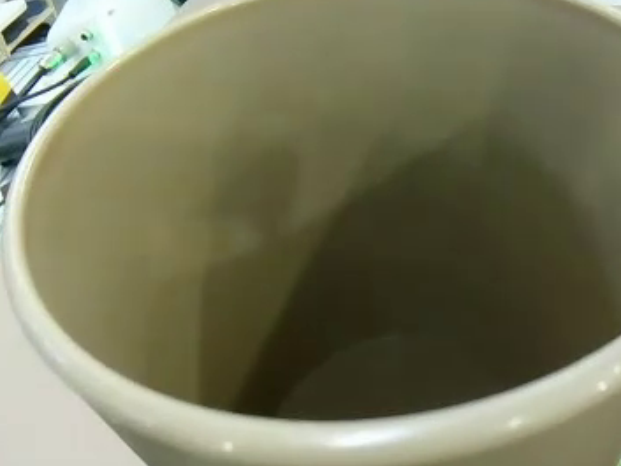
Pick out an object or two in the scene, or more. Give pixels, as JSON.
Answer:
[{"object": "cup", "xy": [368, 271]}]

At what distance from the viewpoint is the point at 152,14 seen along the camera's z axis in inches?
30.17

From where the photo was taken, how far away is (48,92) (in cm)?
73.1

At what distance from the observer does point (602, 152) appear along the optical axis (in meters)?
0.095

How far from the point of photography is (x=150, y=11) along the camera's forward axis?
0.763 metres

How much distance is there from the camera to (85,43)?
751 mm

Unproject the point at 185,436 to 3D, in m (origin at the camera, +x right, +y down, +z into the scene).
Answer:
(-0.011, 0.018, 0.054)

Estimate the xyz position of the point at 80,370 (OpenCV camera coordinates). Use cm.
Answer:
(-2.2, 1.3, 5.8)

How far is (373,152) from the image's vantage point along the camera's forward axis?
12.5cm

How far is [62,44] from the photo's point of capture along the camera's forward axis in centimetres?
76.2

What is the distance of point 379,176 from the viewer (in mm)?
128
